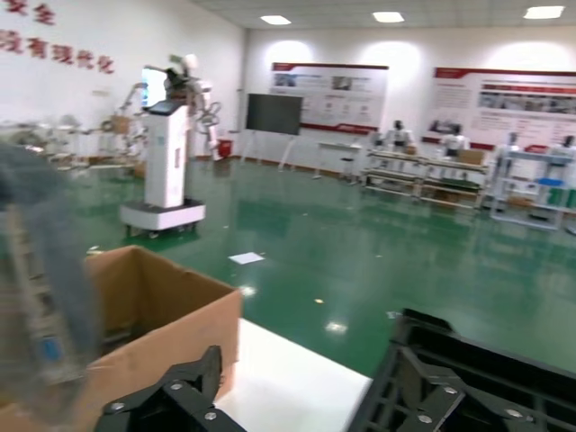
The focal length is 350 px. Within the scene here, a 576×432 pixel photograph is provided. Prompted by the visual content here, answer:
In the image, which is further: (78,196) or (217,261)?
(78,196)

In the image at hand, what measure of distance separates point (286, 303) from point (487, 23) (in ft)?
20.182

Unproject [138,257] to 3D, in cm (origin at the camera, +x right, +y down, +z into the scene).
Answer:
(-25.9, 6.8, 60.1)

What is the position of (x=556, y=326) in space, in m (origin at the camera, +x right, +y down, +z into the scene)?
(1.868, 0.756, 2.441)

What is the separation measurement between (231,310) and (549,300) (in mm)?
3245

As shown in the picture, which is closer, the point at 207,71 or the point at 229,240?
the point at 229,240

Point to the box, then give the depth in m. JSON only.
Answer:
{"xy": [172, 310], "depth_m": 0.573}

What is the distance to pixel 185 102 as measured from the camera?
321.0 centimetres

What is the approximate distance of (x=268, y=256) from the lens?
3.059m

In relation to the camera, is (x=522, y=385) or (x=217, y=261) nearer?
(x=522, y=385)

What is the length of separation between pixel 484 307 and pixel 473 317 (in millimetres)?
235

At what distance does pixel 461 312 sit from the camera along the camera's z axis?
246.5 centimetres

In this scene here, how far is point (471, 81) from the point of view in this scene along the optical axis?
19.185ft

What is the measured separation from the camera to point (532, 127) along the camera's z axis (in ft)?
18.132

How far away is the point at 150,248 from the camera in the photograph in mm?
2941

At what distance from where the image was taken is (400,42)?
20.901 ft

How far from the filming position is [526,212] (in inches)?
212.93

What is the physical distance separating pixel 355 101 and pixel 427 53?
1478mm
